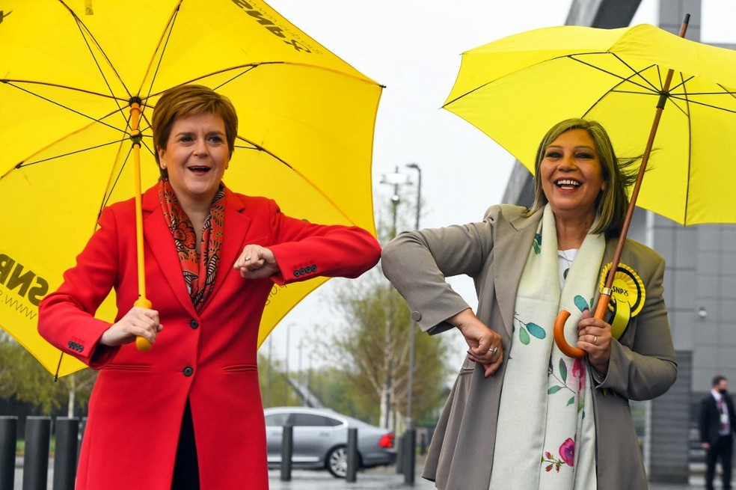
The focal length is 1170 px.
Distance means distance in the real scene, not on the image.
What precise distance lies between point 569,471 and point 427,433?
3710 cm

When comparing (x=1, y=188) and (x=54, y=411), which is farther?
(x=54, y=411)

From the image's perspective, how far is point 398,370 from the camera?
52125 millimetres

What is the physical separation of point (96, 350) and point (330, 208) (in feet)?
4.17

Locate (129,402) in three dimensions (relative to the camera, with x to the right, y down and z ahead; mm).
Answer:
(-748, 494, 3658)

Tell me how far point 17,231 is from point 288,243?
119cm

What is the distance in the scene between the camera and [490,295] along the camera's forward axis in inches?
162

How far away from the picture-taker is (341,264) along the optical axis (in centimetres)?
385

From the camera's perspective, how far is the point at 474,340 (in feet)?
12.8

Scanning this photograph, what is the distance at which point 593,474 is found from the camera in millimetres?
3908

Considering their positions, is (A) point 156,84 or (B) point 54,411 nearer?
(A) point 156,84

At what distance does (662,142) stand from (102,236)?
2.61m

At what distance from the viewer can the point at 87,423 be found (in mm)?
3695

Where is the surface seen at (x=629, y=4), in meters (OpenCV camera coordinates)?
(3.42, -3.14, 15.31)

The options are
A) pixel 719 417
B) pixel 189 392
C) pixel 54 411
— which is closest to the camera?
pixel 189 392

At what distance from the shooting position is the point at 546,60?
15.9 ft

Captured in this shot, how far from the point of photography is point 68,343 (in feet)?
11.4

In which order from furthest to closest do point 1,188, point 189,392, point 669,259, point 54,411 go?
1. point 54,411
2. point 669,259
3. point 1,188
4. point 189,392

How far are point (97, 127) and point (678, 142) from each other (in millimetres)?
2497

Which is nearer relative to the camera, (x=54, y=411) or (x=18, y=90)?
(x=18, y=90)

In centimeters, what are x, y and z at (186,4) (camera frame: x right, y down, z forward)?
(-66, -87, 423)

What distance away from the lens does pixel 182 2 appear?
4215mm

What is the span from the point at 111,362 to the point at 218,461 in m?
0.46
